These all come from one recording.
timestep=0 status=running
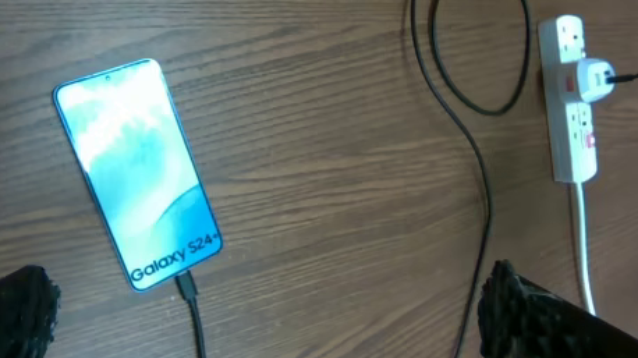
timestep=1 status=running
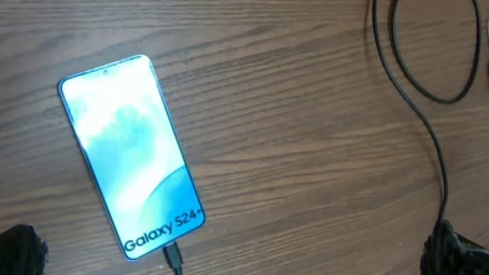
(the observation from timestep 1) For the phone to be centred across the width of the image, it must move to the right.
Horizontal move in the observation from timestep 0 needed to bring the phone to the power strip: right.
